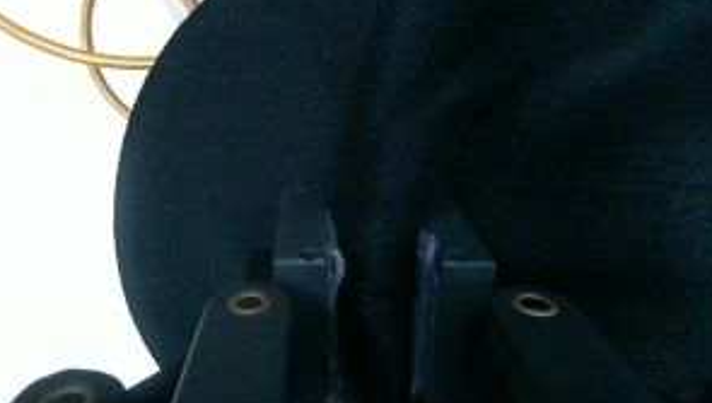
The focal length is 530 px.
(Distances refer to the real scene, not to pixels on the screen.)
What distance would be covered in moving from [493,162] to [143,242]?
9.1 cm

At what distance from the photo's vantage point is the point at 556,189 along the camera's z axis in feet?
0.360

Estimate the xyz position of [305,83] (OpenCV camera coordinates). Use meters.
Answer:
(-0.012, -0.028, 0.125)

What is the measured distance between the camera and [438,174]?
9.8 centimetres

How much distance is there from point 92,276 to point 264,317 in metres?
0.304

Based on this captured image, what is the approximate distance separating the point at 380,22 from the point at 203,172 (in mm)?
62

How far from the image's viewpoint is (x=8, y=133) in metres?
0.323

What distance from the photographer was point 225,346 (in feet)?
0.212

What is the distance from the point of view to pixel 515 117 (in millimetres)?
109

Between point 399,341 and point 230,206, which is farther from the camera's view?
point 230,206

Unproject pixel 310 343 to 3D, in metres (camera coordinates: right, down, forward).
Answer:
(-0.007, 0.022, 0.082)

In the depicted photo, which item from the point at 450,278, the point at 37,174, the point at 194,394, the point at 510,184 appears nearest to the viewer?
the point at 194,394

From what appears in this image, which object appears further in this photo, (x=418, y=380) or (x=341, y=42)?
(x=341, y=42)

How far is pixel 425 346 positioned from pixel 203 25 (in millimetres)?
96

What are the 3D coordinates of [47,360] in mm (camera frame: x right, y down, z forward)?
(-198, 102, 319)

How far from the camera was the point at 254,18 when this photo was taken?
0.128 m

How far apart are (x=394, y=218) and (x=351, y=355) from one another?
2.5cm

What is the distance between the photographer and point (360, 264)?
91 millimetres

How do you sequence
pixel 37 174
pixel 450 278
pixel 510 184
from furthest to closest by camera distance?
1. pixel 37 174
2. pixel 510 184
3. pixel 450 278

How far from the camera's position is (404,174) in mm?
92

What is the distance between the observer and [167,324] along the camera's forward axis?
138mm

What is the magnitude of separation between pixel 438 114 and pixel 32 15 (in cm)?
34.6

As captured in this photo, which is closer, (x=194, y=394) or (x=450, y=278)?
(x=194, y=394)
